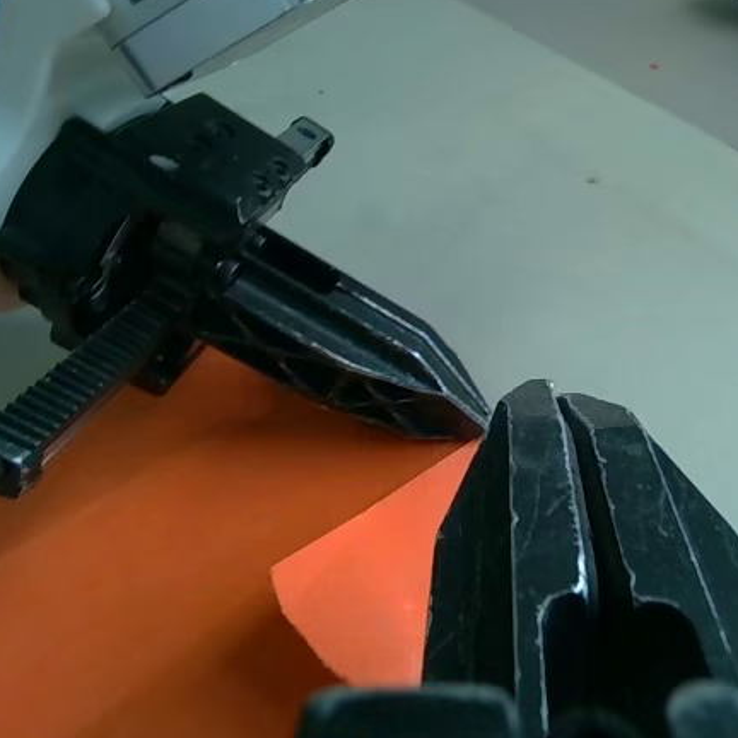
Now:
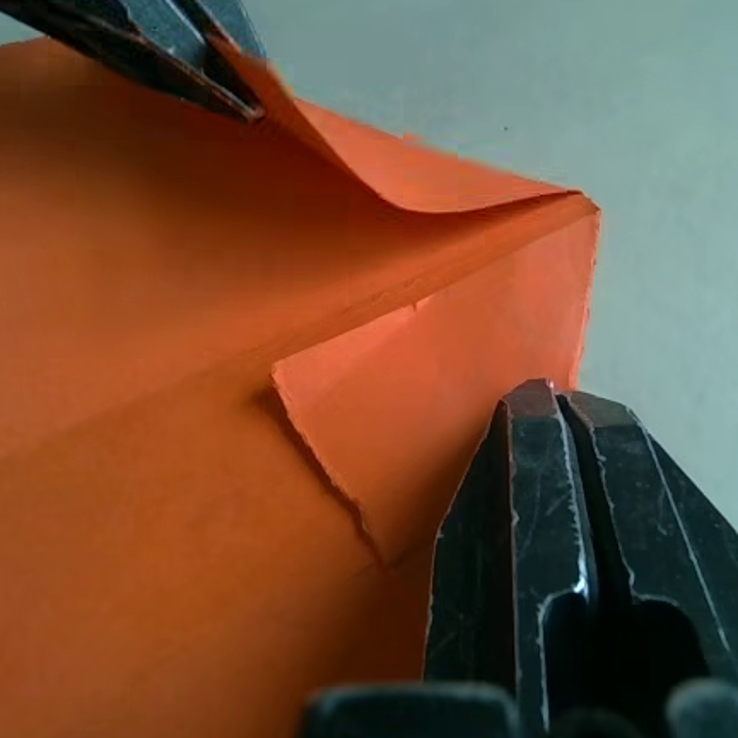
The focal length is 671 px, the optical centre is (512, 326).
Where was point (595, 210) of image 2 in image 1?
hidden
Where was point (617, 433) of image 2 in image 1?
on the gripper
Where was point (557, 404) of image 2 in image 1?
on the gripper
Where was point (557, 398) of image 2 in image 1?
on the gripper
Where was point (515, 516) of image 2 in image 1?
on the gripper
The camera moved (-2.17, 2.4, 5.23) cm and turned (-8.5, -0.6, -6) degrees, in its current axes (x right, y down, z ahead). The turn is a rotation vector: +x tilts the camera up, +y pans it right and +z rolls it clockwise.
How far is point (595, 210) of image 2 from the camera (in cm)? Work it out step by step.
In image 1: hidden, so can't triangulate
Estimated depth ≈ 13.1 cm
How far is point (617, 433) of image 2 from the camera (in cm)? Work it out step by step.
In image 1: it moves with the camera, so can't triangulate
Estimated depth ≈ 7.7 cm
